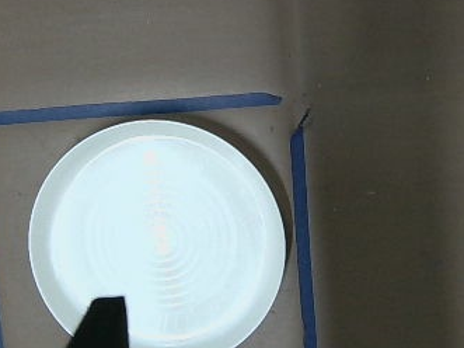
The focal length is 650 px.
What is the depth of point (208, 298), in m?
0.472
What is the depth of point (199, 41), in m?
0.455
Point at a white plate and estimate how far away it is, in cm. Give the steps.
Position in the image: (153, 215)
Edge pixels: (45, 182), (271, 302)
Size in the image = sqrt((271 - 45)^2 + (302 - 182)^2) = 256 px
Physical size: about 18.1 cm
Distance from the camera = focal length * physical size / size in the image = 650 * 18.1 / 256 = 46.0 cm
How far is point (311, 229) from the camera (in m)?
0.467
